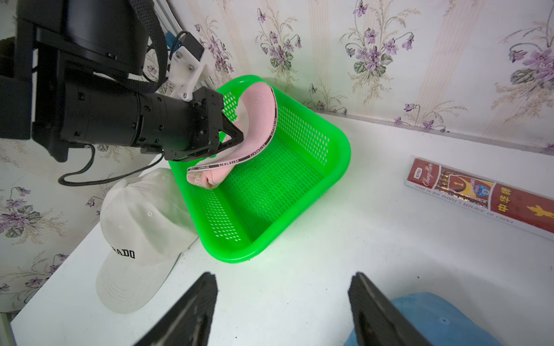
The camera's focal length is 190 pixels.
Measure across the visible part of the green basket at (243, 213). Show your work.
True size ≈ 26.5 cm
Opposite edges: (194, 222), (330, 123)
Size in pixels = √((330 - 194)² + (222 - 123)²) = 168 px
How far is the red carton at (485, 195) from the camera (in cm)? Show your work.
True size ≈ 5.2 cm
Opposite edges: (479, 212), (491, 180)
Size in pixels = √((491 - 479)² + (212 - 180)²) = 34 px
Distance from the camera = focal length · true size / size in pixels = 190 · 5.2 / 34 = 29.1 cm
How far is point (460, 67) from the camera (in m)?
0.315
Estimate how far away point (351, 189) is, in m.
0.364
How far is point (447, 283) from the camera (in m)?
0.261
